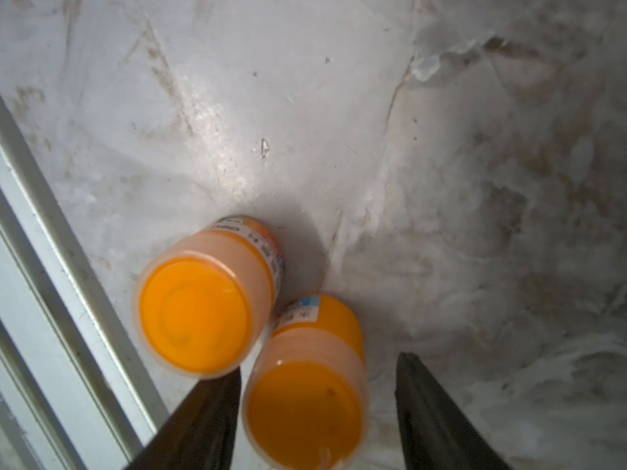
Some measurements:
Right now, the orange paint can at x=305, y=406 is 18 mm from the gripper tips.
